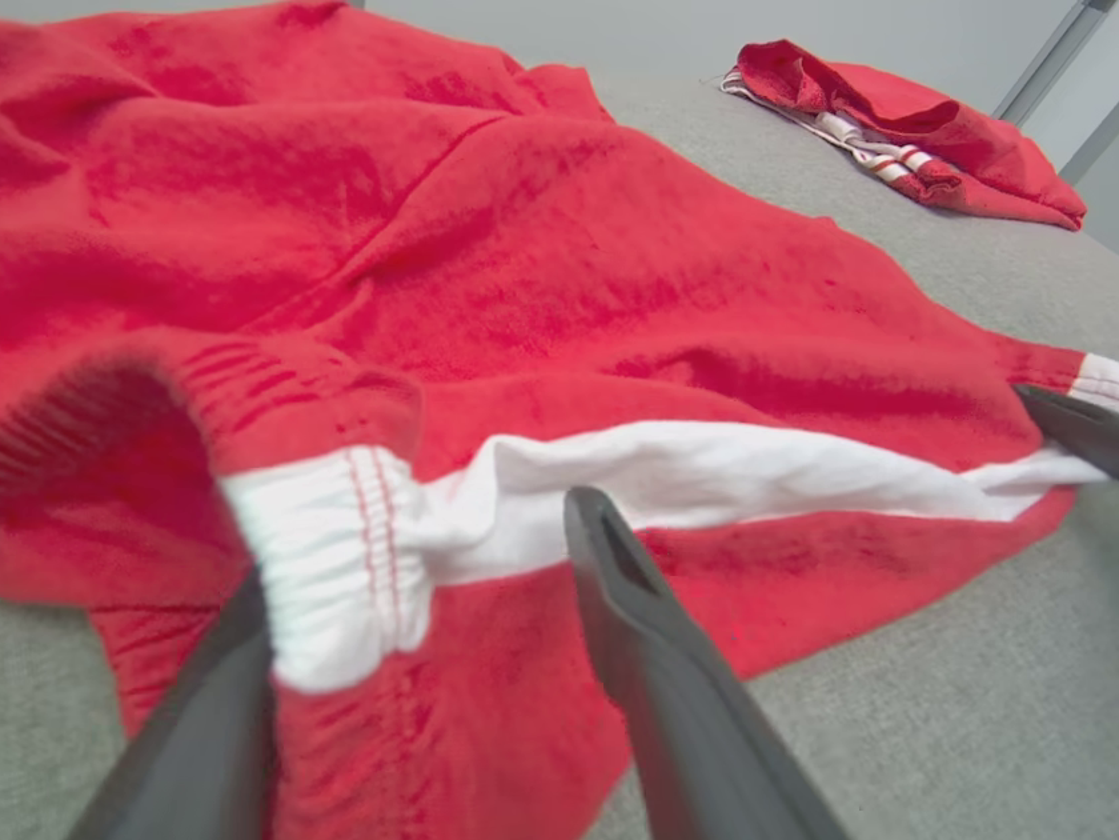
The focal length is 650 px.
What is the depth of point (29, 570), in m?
0.107
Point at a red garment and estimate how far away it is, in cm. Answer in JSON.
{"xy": [939, 151], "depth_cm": 35.4}
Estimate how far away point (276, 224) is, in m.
0.141
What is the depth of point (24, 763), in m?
0.096
